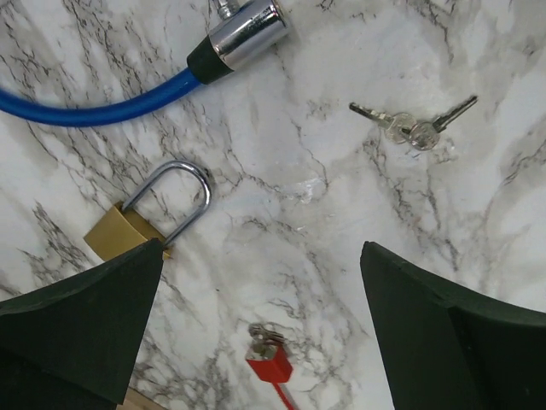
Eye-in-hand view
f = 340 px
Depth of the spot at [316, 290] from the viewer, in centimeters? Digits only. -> 27.7
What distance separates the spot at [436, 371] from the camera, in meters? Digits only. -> 0.083
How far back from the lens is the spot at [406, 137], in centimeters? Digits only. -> 21.5
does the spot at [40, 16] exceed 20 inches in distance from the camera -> no
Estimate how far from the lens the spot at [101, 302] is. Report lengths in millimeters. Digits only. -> 100
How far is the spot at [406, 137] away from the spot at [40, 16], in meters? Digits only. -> 0.244
